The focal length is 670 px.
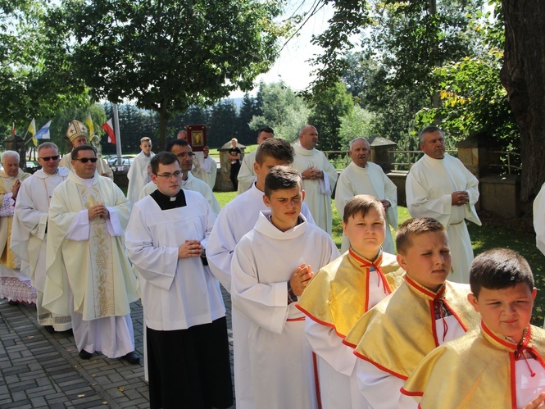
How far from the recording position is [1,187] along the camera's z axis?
9700 mm

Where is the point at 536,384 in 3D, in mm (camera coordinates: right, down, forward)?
(968, 658, 2462)

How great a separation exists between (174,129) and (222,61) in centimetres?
615

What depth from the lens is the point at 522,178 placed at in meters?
11.7

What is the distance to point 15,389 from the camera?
6.09 m

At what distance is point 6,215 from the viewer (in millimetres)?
9645

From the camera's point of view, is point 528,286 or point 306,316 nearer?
point 528,286

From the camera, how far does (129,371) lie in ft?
21.1

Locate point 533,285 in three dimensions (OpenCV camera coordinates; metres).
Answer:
(0.98, 0.31, 2.53)

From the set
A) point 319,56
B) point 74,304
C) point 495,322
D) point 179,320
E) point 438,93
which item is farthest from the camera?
point 438,93

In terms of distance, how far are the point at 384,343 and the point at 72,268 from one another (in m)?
4.78

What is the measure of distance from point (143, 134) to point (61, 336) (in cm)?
7276

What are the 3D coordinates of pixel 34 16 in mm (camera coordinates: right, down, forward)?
(-9236, -7269, 26179)

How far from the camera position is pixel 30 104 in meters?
26.3

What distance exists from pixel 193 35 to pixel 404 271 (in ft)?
66.1

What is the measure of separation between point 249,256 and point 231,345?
10.1ft

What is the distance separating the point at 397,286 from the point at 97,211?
4.02m

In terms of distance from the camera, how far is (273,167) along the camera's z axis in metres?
4.16

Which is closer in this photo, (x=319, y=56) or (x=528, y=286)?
(x=528, y=286)

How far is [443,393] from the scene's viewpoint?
246 centimetres

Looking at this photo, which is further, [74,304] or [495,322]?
[74,304]

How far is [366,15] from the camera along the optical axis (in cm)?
1408

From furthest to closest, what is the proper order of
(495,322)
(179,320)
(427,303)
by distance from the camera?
(179,320), (427,303), (495,322)
